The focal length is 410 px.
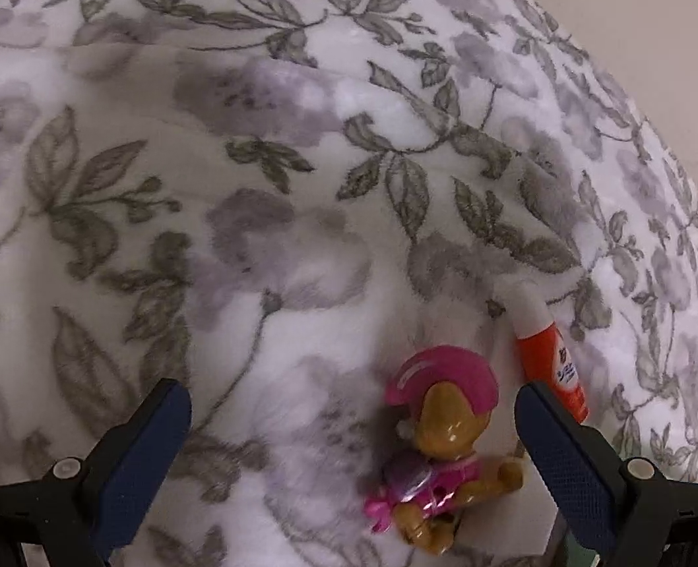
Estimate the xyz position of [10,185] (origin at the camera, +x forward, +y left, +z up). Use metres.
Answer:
(0.122, 0.142, 0.040)

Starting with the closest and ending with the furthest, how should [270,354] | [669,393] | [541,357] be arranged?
[270,354]
[541,357]
[669,393]

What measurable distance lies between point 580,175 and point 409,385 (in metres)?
0.193

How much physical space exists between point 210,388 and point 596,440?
12.3cm

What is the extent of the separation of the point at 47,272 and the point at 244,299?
8.0 centimetres

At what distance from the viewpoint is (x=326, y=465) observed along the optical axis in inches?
5.65

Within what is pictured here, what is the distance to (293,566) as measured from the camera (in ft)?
0.425

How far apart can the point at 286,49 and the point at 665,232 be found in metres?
0.311

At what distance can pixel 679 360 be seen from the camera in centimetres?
23.1

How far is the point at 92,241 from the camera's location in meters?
0.132

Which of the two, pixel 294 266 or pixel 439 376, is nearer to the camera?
pixel 439 376

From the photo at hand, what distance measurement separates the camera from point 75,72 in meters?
0.137

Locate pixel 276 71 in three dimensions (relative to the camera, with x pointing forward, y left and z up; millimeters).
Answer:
(162, 33, 95)

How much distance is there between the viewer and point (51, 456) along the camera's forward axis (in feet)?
0.360

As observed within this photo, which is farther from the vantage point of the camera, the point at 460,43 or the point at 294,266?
the point at 460,43

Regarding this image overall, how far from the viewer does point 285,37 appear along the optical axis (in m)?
0.180

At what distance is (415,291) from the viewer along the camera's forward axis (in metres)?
0.171

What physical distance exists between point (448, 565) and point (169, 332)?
156 mm

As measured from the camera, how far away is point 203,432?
13.2 centimetres

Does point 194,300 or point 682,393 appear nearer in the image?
point 194,300

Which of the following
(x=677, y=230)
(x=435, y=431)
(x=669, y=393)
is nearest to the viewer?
(x=435, y=431)

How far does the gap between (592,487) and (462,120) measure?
0.187m

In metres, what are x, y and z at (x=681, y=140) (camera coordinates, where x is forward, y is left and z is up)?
(0.289, -0.337, 0.141)
